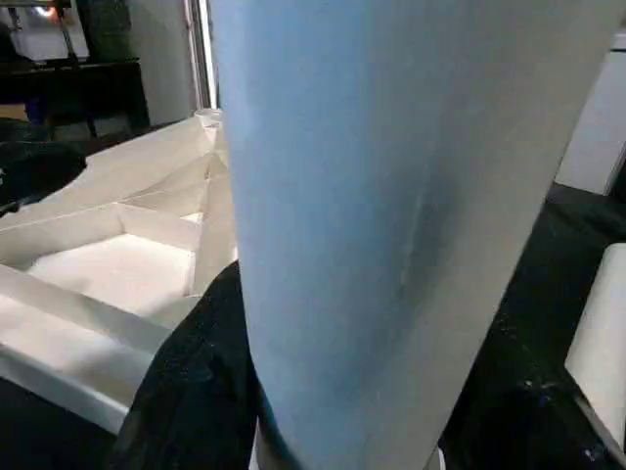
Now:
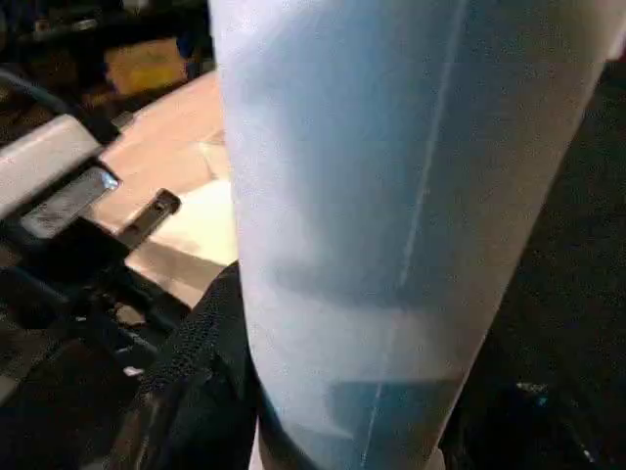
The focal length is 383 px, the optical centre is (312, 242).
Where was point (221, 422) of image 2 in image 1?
on the gripper
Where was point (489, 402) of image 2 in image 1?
on the gripper
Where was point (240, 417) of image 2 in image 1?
on the gripper
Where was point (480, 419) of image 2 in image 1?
on the gripper
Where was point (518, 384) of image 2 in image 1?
on the gripper
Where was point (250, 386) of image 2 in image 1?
on the gripper
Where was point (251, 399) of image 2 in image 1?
on the gripper
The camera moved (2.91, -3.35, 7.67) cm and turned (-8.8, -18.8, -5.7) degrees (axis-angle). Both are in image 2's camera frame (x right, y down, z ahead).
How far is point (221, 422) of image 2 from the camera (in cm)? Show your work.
Same point in image 1: it moves with the camera, so can't triangulate
Depth by eye ≈ 6.6 cm
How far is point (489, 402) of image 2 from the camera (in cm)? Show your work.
Same point in image 1: it moves with the camera, so can't triangulate
Depth by eye ≈ 6.5 cm
